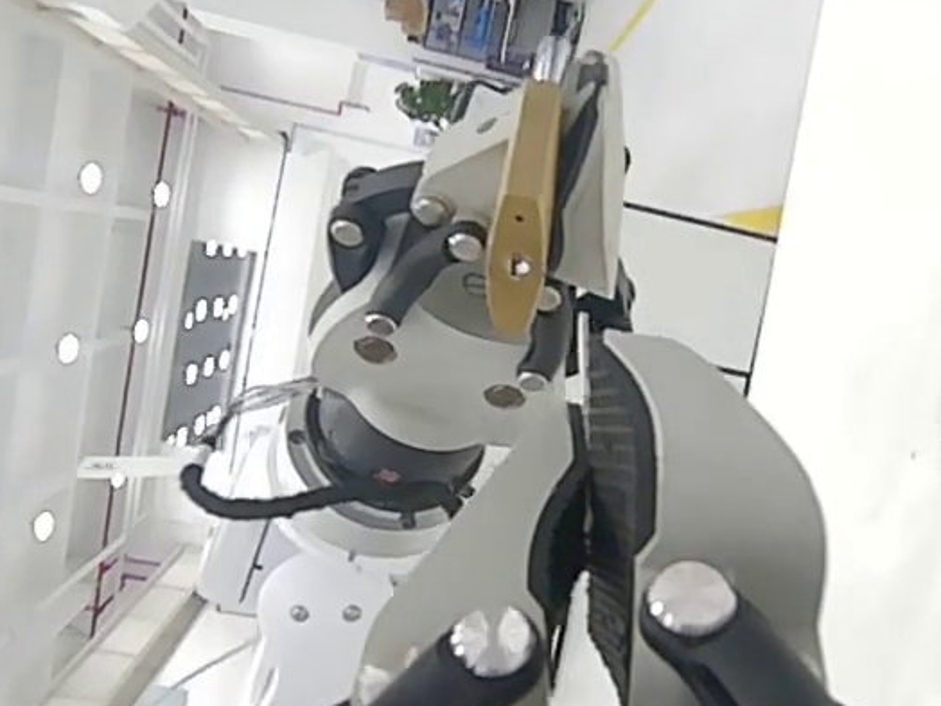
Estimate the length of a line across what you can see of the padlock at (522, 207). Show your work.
True size: about 5.4 cm
Opposite edges: (507, 336), (537, 81)
Size in pixels = sqrt((537 - 507)^2 + (336 - 81)^2) = 257 px
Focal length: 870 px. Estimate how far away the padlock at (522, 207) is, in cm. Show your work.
Distance = focal length * true size / size in pixels = 870 * 5.4 / 257 = 18.3 cm
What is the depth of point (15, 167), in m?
4.634
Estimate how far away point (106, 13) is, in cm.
433.5
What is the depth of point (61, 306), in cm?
534.8
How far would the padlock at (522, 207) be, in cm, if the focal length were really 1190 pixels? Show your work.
Distance = focal length * true size / size in pixels = 1190 * 5.4 / 257 = 25.0 cm
